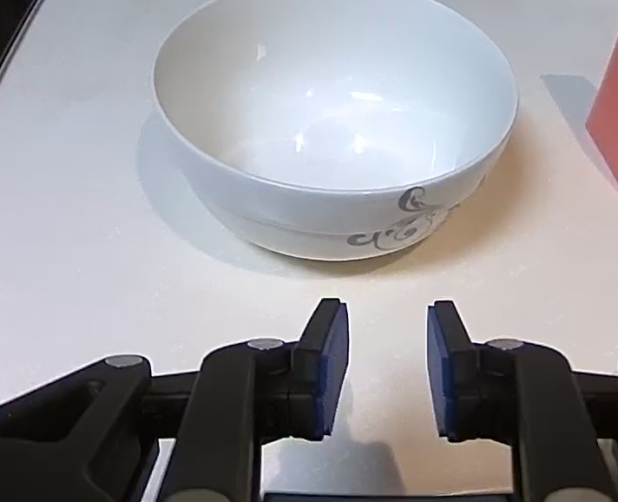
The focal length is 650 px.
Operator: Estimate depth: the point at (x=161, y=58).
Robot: 26.6 cm
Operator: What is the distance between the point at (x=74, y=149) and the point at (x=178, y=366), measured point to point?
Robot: 14.3 cm
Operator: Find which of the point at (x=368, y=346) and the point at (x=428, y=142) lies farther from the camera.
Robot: the point at (x=428, y=142)
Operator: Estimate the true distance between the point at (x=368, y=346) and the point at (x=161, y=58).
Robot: 14.9 cm
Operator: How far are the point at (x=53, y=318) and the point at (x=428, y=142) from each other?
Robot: 19.8 cm
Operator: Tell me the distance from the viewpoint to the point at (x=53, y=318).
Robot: 26.6 cm
